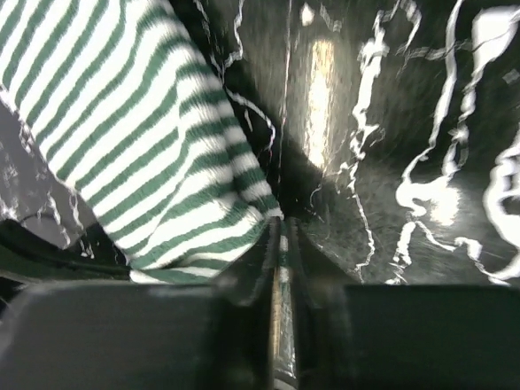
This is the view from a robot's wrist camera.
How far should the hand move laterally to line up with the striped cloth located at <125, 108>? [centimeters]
left by 9.7
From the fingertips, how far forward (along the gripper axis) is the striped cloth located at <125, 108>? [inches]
3.5
